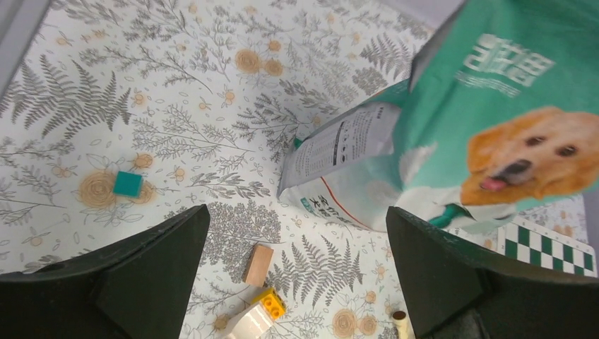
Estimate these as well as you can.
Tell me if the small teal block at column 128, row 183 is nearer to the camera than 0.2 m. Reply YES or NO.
NO
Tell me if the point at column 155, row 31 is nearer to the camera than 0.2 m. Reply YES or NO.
NO
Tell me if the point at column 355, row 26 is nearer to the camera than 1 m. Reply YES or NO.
YES
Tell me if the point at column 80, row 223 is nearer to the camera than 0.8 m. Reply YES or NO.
YES
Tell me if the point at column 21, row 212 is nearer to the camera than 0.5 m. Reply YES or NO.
YES
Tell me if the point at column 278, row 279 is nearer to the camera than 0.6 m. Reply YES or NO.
YES
